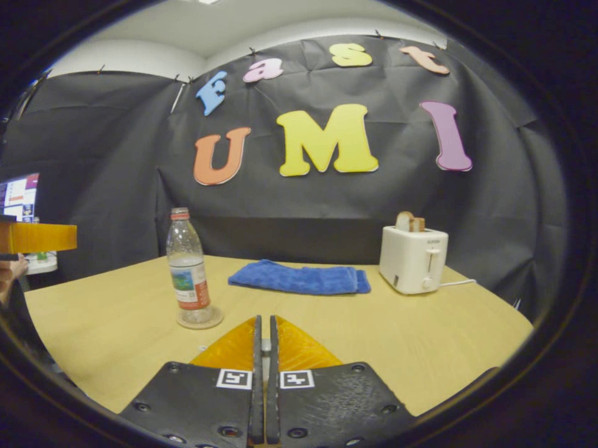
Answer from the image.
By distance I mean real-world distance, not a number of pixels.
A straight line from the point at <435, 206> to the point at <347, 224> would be 34 centimetres long.
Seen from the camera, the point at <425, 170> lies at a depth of 60 centimetres.
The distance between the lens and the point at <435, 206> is 61 centimetres.
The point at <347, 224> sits 73 centimetres from the camera.
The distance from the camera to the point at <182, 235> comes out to 28 centimetres.
